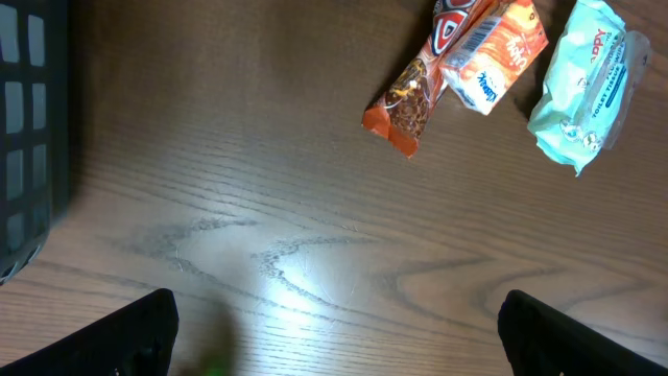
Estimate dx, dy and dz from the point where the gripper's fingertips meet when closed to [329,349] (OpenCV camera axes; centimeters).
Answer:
(-0.6, 12.1, 23.0)

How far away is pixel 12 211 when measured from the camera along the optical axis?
0.194 metres

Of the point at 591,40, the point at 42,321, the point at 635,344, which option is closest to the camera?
the point at 591,40

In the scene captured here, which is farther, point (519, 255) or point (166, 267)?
point (519, 255)

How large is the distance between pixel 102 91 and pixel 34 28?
0.176 ft

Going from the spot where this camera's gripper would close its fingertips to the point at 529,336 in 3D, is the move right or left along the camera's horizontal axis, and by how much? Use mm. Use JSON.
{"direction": "right", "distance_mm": 47}

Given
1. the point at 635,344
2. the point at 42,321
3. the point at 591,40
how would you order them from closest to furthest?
the point at 591,40
the point at 42,321
the point at 635,344

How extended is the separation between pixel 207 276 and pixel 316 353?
0.129 meters

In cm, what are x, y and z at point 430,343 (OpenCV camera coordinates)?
(9.5, 15.6, 34.1)

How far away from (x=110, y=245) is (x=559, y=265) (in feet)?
1.368

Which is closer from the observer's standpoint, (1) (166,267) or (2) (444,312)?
(1) (166,267)

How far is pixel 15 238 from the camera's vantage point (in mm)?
200

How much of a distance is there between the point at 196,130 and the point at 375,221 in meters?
0.165

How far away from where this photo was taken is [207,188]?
0.271 m

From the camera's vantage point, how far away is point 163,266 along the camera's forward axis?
0.924 feet

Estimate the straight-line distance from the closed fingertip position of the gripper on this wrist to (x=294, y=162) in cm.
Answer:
19.2

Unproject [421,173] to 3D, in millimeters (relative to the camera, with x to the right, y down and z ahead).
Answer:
(74, -13, 295)

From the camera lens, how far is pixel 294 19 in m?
0.250

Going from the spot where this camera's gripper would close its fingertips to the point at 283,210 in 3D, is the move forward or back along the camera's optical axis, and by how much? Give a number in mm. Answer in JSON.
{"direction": "forward", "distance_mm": 190}

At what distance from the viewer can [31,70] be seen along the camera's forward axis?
0.643ft

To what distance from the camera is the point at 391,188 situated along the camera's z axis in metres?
0.295

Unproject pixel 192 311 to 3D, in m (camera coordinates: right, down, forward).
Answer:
(-0.126, 0.108, 0.295)

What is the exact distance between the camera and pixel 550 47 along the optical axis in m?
0.285

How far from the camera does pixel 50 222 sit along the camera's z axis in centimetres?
24.0

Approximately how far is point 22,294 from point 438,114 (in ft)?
1.211

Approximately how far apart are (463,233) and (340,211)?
0.120 m
